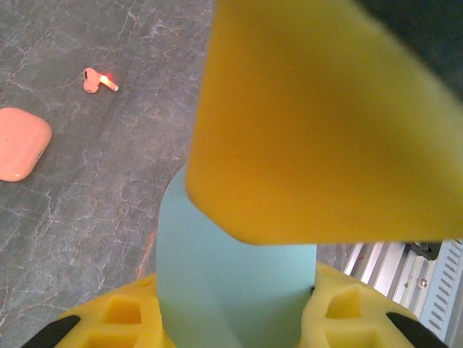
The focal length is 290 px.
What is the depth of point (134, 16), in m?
0.314
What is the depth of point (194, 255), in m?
0.068
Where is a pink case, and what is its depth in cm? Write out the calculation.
Location: (24, 133)
Edges: (26, 112), (26, 176)
Span in pixels = 176 − 112 = 64 px
Physical span ≈ 5.5 cm
Distance = focal length × physical span ÷ span in pixels = 290 × 5.5 ÷ 64 = 24.9 cm
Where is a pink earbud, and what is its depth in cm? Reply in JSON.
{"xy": [92, 77], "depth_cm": 27.2}
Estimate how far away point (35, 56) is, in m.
0.270
